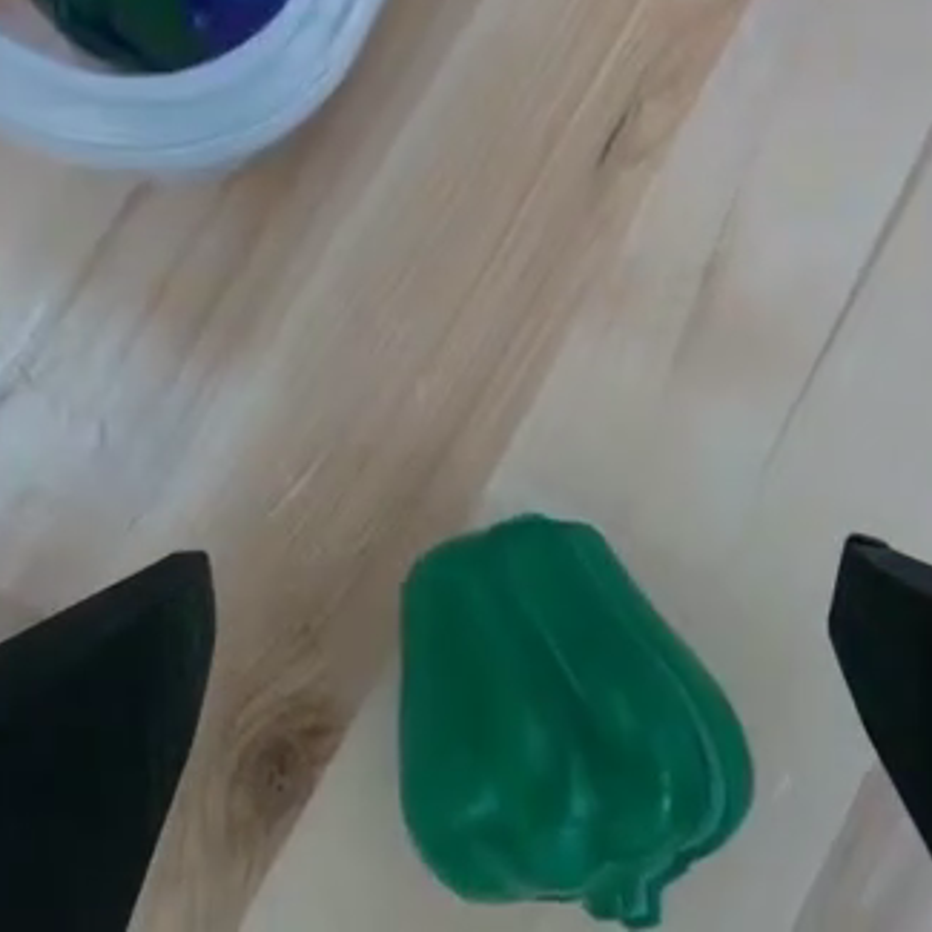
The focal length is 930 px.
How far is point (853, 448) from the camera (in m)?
0.173
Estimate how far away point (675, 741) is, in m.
0.123
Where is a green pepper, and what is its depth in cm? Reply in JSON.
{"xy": [566, 726], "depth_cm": 12.1}
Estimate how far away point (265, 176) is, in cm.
16.1
